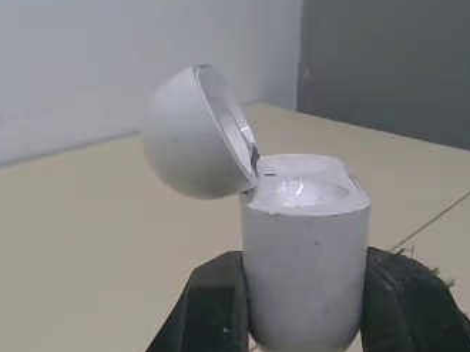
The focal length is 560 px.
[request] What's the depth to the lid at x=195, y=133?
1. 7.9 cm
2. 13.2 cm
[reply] 1
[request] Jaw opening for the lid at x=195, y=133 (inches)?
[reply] 0.6 in
